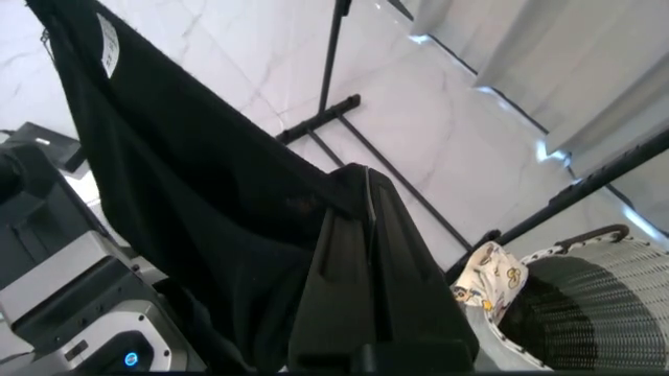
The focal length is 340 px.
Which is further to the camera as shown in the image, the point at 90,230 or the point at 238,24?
the point at 238,24

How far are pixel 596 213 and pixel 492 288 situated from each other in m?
1.031

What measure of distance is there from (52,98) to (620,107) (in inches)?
76.28

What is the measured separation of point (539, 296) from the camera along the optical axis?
0.957 meters

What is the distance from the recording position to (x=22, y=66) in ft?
3.882

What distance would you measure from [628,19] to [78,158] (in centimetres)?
177.5

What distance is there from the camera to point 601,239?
648mm

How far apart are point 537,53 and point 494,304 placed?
45.55 inches

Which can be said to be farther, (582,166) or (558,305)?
(582,166)

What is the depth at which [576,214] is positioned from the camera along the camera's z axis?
1271mm

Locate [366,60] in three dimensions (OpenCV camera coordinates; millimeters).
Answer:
(150, -572, 1507)

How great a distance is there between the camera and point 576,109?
1.304 metres

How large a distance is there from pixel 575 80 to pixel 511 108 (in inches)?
10.41

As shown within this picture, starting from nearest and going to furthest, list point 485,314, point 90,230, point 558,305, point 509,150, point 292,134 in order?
point 90,230 < point 485,314 < point 558,305 < point 292,134 < point 509,150

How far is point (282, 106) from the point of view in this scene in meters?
1.309

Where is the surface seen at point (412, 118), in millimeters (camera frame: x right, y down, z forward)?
(324, -284, 1380)

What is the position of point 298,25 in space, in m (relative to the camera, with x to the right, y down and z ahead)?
(-0.157, -0.748, 1.549)

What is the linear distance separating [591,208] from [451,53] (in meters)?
0.897

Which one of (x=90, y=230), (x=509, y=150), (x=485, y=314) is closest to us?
(x=90, y=230)

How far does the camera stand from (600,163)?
1.254 meters

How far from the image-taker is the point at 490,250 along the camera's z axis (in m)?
0.586

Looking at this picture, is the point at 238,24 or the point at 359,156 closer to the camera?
the point at 359,156

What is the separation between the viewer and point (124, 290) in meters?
0.474
